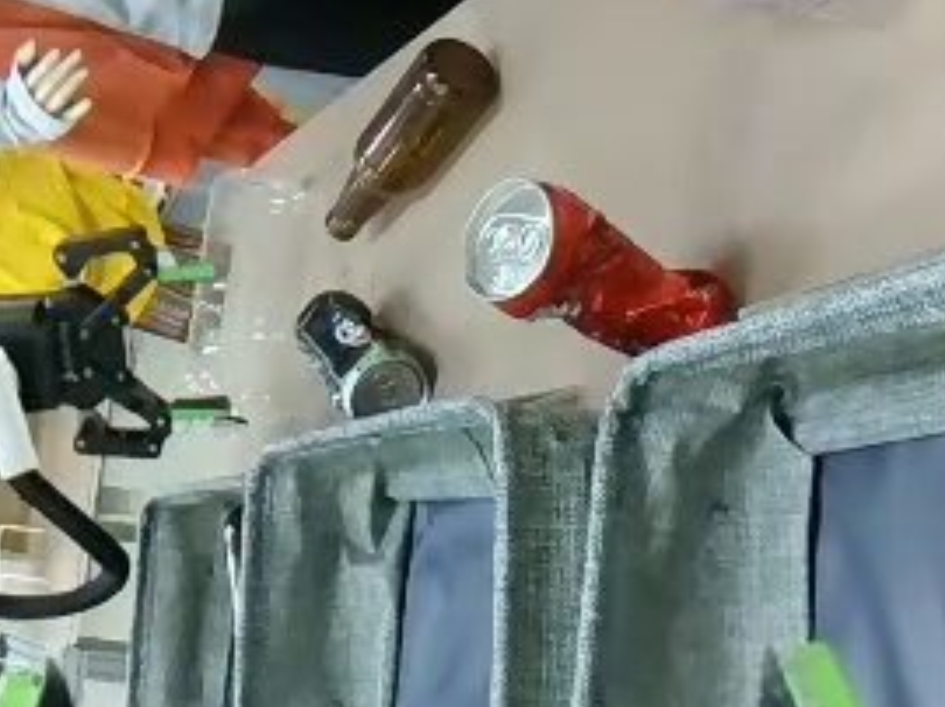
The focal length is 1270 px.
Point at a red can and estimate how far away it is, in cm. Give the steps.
Position in the image: (547, 257)
Edges: (572, 325), (619, 231)
Size in the image = √((619 - 572)² + (325 - 231)²) = 105 px
True size ≈ 4.3 cm
Depth = focal length × true size / size in the image = 1270 × 4.3 / 105 = 52.0 cm
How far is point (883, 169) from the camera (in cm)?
47.2
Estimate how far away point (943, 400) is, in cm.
41.0
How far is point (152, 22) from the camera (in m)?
1.308
